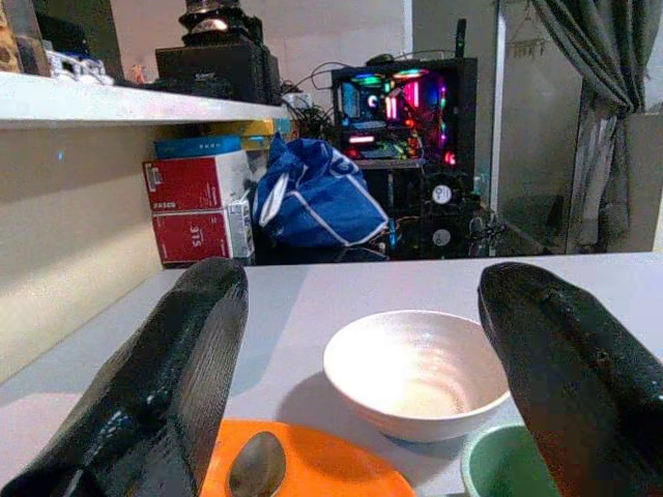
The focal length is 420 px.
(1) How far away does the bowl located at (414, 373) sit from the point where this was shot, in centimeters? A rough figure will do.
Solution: Approximately 39 centimeters.
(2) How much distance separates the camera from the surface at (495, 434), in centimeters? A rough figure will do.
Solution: Approximately 24 centimeters.
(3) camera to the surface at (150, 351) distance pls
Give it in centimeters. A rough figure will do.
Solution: Approximately 6 centimeters.
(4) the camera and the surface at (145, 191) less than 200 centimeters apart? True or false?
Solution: True.
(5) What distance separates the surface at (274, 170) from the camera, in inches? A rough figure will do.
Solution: Approximately 34 inches.
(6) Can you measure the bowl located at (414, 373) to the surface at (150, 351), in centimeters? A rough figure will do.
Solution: Approximately 36 centimeters.
